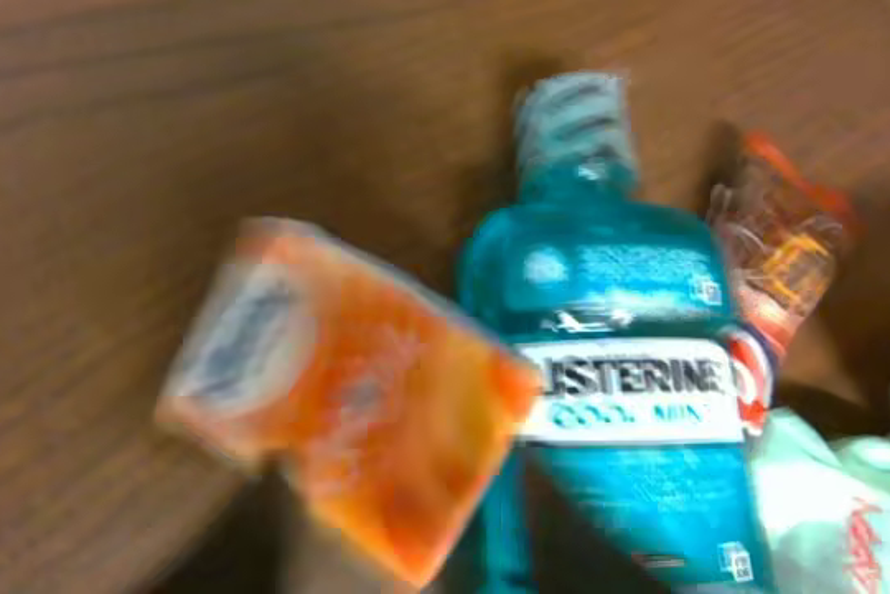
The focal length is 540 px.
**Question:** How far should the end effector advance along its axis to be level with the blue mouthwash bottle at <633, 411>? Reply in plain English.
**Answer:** About 2.9 centimetres, forward only.

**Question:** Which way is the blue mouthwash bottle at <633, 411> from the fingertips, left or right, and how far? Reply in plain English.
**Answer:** It's 5.6 centimetres to the right.

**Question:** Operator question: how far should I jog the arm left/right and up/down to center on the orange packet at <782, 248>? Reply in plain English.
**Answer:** That's 13.0 centimetres to the right and 1.2 centimetres up.

